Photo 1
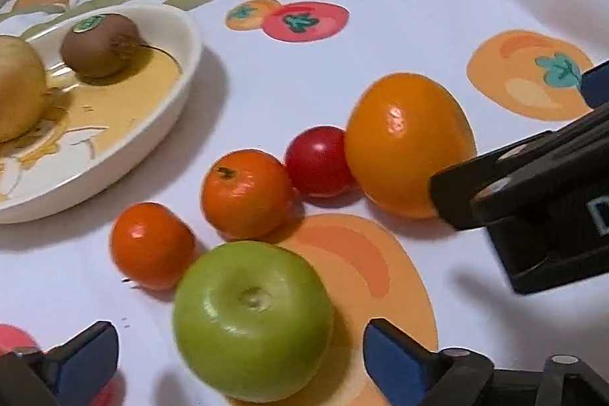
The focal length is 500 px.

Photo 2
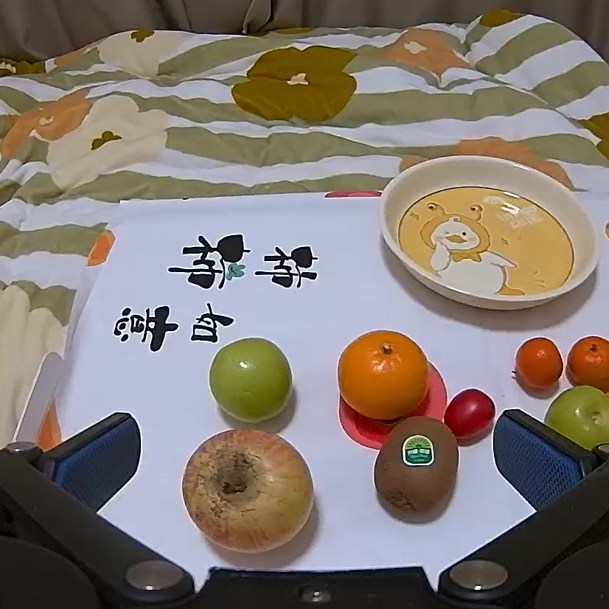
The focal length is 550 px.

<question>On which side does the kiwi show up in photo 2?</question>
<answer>right</answer>
